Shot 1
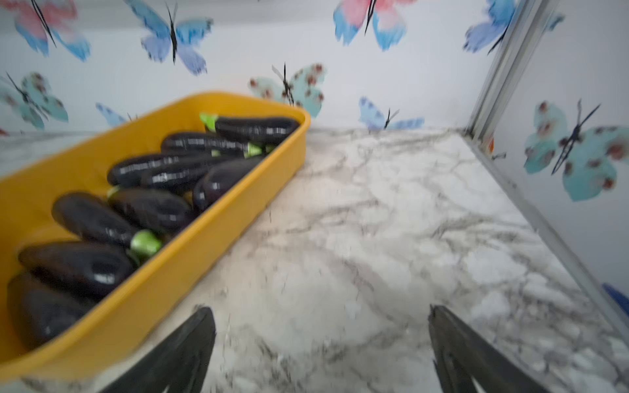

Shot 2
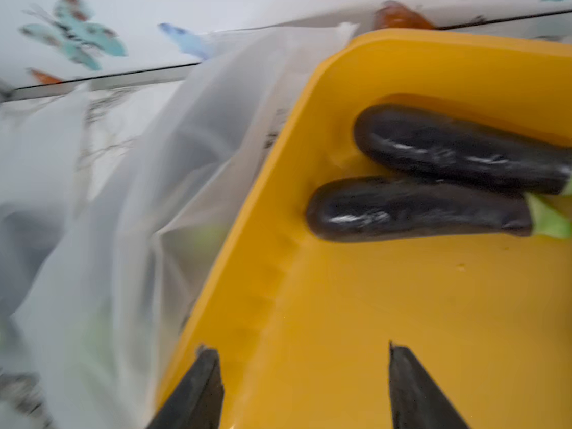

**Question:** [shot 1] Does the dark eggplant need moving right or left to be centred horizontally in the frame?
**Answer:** Right.

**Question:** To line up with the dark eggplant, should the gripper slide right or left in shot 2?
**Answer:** Right.

